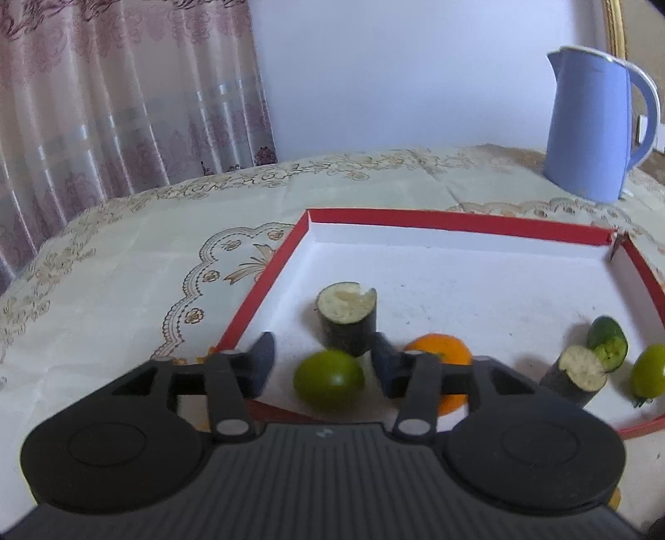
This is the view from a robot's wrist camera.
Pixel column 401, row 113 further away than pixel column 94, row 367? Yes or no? yes
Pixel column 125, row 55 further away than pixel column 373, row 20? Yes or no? no
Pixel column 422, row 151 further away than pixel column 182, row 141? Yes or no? no
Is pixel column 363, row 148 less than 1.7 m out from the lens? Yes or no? yes
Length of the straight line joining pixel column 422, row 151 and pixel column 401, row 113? 0.533 m
